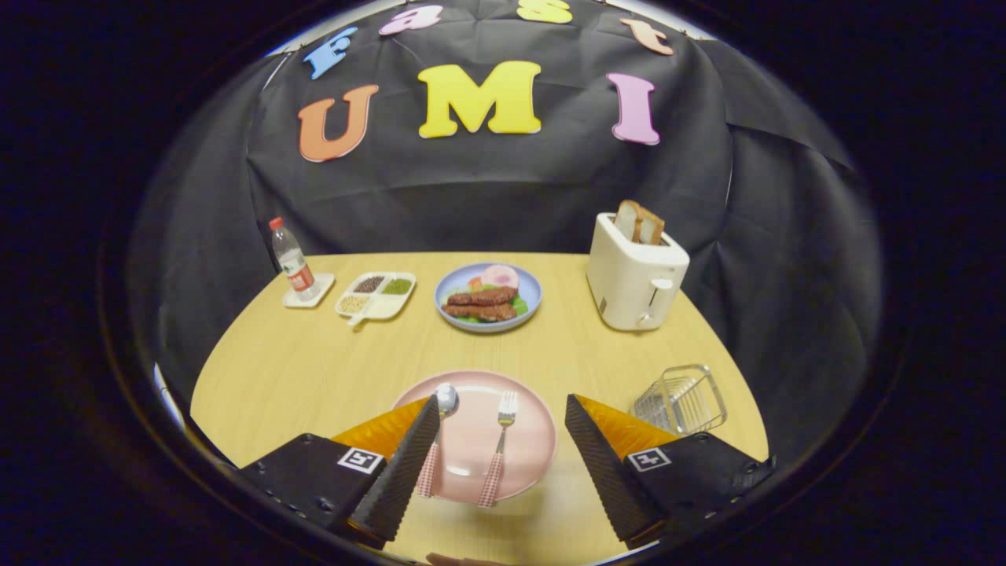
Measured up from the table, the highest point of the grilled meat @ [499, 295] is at 44 mm.
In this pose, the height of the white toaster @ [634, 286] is 173 mm.
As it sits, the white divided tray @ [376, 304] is 16 mm tall.
